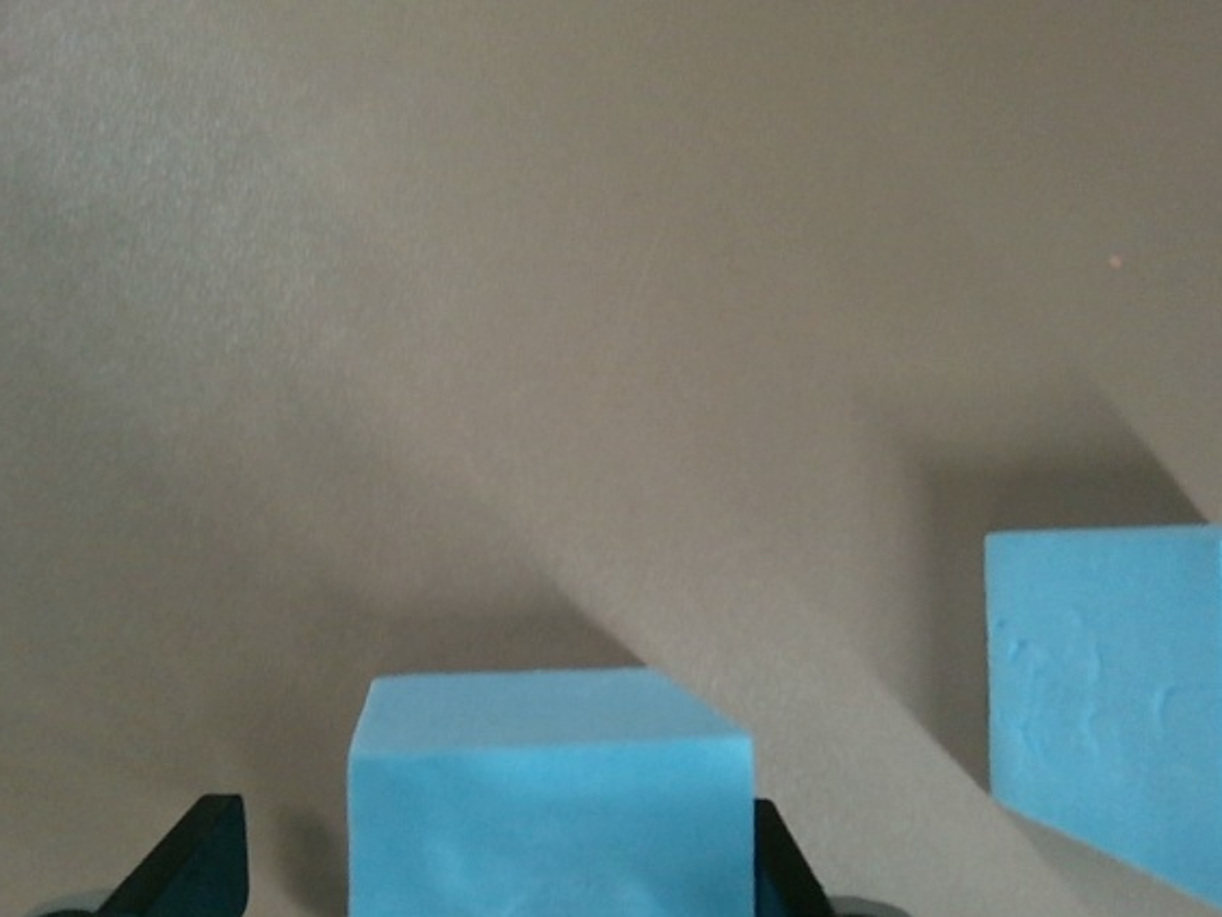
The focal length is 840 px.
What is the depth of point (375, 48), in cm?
17.2
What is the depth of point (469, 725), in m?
0.134
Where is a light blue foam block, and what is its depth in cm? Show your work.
Pixel: (1108, 618)
Edge pixels: (1106, 530), (1106, 850)
Span in pixels = 850 - 530 = 320 px
Actual span ~ 6.1 cm
Distance from the camera = focal length * actual span / span in pixels = 840 * 6.1 / 320 = 16.0 cm
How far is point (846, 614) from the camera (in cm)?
18.6
